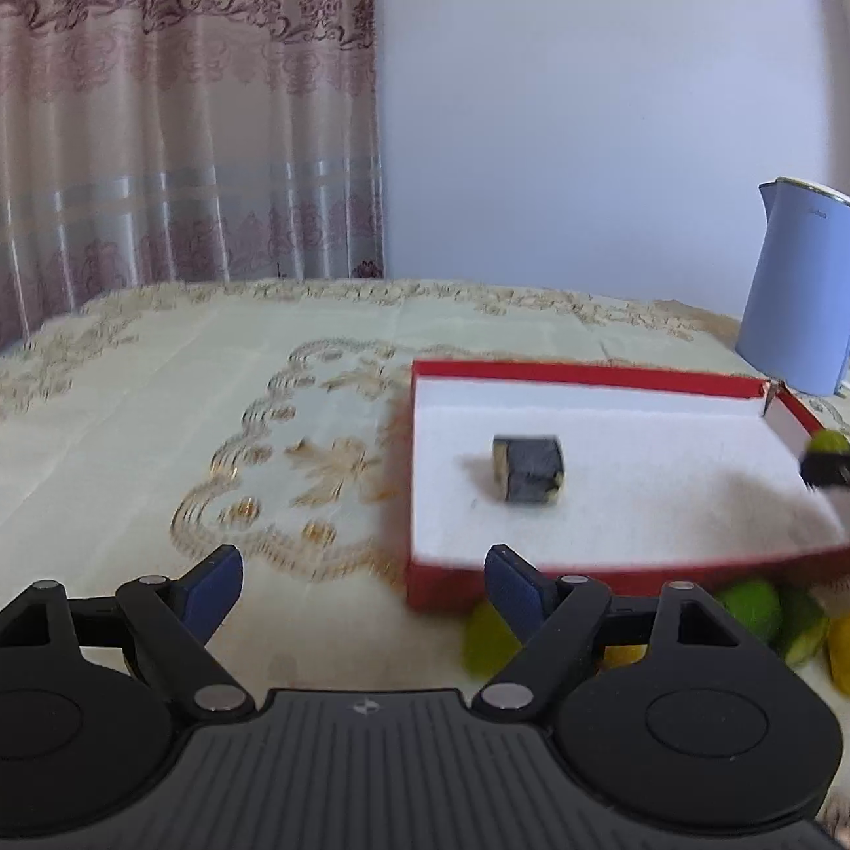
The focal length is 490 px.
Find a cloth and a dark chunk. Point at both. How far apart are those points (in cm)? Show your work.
Cloth: at (163, 424), depth ~ 33.2 cm
Dark chunk: at (530, 468), depth ~ 22.9 cm
Gap in the image plane ~ 22.7 cm
Depth gap = 33.2 - 22.9 = 10.3 cm
Straight-line distance = sqrt(gap in the image plane**2 + depth gap**2) = sqrt(22.7**2 + 10.3**2) = 24.9 cm
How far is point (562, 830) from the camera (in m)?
0.04
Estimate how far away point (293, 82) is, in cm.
94.1
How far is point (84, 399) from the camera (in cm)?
36.8
